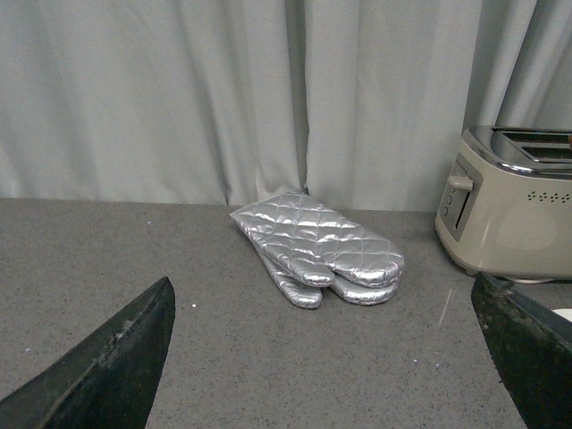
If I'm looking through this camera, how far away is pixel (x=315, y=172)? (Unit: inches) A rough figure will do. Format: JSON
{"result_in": 25}

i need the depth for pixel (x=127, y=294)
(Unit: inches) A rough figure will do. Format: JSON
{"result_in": 19}

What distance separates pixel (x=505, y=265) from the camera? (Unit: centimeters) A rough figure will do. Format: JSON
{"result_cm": 51}

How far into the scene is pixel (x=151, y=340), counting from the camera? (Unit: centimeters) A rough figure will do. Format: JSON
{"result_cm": 8}

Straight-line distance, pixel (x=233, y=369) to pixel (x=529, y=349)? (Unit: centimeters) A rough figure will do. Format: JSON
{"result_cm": 36}

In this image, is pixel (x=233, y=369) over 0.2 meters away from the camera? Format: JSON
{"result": true}

